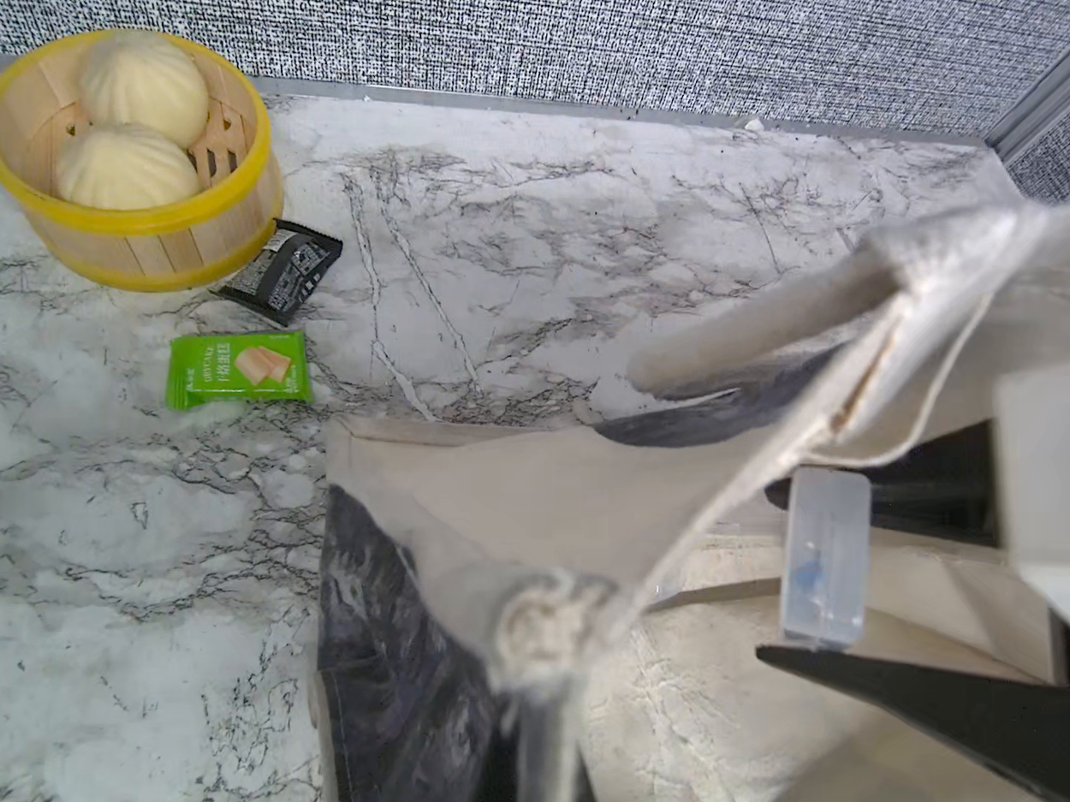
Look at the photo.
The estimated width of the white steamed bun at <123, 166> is 2.0 in.
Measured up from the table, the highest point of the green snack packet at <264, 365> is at 0.6 in.
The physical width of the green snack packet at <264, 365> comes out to 1.6 in.
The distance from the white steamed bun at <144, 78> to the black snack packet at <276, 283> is 5.7 in.
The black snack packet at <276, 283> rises 0.9 in from the table.
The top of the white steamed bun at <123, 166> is 2.9 in above the table.
